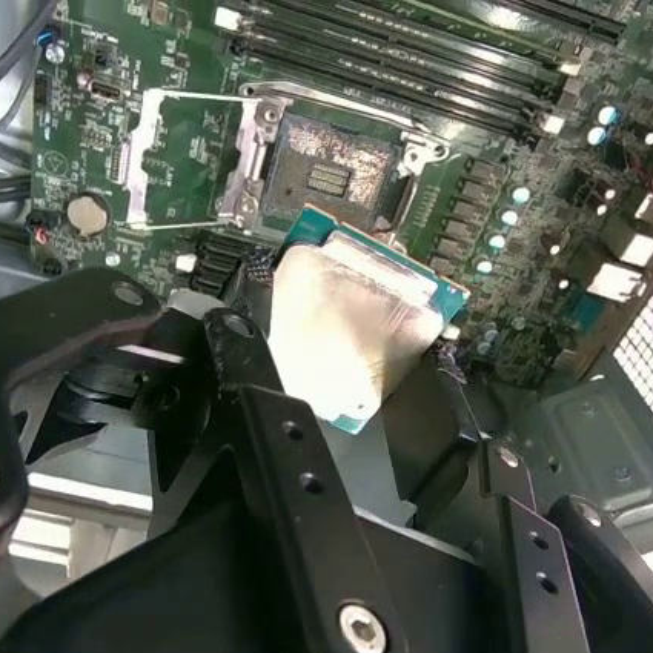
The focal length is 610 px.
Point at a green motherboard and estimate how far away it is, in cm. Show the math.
Pixel: (481, 134)
Edges: (33, 193), (638, 193)
Span in pixels = 638 - 33 = 605 px
True span ~ 30.1 cm
Depth = focal length * true span / span in pixels = 610 * 30.1 / 605 = 30.3 cm
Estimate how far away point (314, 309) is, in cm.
14.2
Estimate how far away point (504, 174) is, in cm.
29.7
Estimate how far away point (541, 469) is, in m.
0.300
